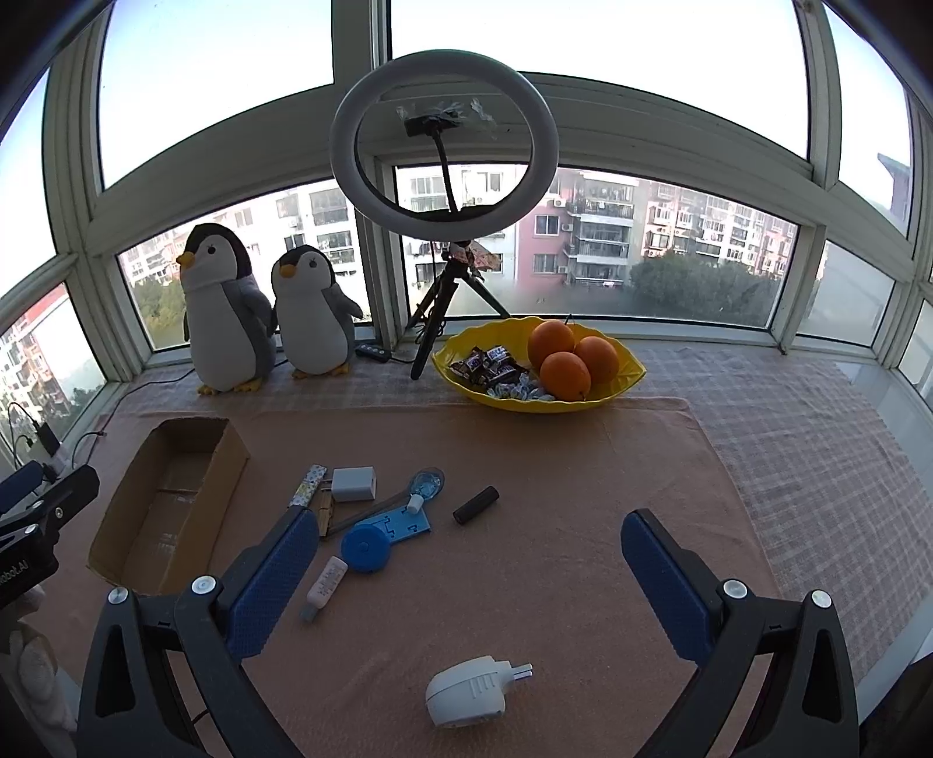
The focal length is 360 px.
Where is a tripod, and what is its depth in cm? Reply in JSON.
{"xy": [442, 290], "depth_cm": 50.1}
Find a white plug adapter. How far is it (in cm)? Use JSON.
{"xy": [467, 693], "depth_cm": 19.3}
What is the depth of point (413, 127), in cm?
35.9
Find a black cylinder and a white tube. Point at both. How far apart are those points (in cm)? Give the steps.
Black cylinder: pixel (474, 506), depth: about 36.4 cm
White tube: pixel (335, 569), depth: about 30.3 cm
Offset in the image plane: about 14.3 cm
Depth offset = 36.4 - 30.3 = 6.1 cm
Straight-line distance = sqrt(offset in the image plane^2 + depth offset^2) = sqrt(14.3^2 + 6.1^2) = 15.5 cm
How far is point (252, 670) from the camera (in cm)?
22.4
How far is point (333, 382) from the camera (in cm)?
56.1
